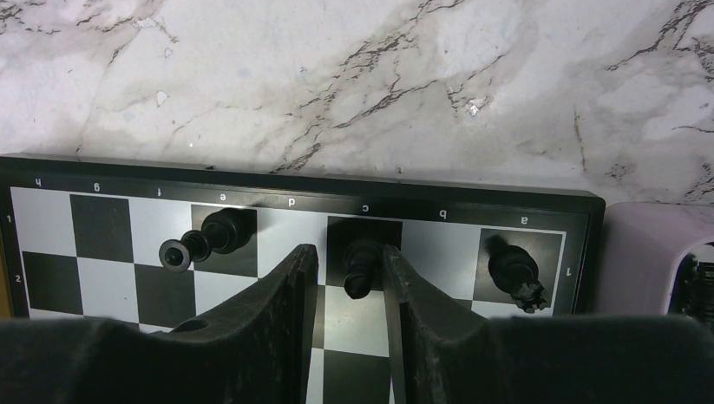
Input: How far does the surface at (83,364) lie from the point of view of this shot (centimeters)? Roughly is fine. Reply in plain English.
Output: Seen from the camera, the surface at (83,364) lies at a depth of 3 cm.
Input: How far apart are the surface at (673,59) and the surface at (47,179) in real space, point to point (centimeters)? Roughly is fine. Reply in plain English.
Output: The vector from the surface at (673,59) to the surface at (47,179) has a length of 28 cm.
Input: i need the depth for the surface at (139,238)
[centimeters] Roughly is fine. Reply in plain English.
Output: The distance from the camera to the surface at (139,238) comes out to 18 cm.
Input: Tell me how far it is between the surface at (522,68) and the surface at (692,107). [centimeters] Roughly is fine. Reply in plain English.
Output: Going straight from the surface at (522,68) to the surface at (692,107) covers 7 cm.
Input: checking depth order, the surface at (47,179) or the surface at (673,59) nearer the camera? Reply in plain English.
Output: Comparing the surface at (47,179) and the surface at (673,59), the smaller distance from the camera belongs to the surface at (673,59).
